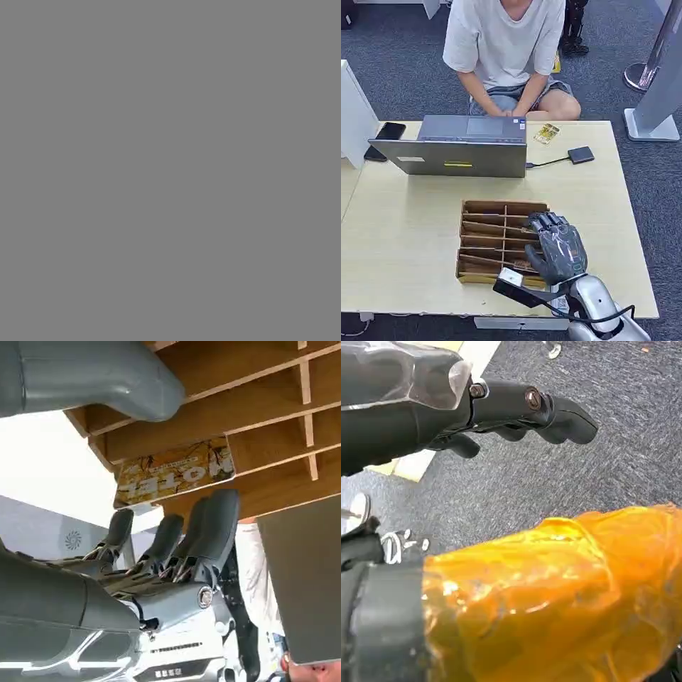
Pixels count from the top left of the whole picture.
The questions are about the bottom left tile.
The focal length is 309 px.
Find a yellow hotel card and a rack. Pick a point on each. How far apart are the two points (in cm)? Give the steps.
Yellow hotel card: pixel (176, 472), depth ≈ 13.8 cm
Rack: pixel (278, 390), depth ≈ 14.2 cm
Difference across the image ≈ 6.1 cm
Depth difference = 14.2 - 13.8 = 0.4 cm
Distance = √(difference across the image² + depth difference²) = √(6.1² + 0.4²) = 6.1 cm
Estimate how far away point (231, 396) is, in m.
0.148
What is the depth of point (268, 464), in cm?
16.2
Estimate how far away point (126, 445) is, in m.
0.157
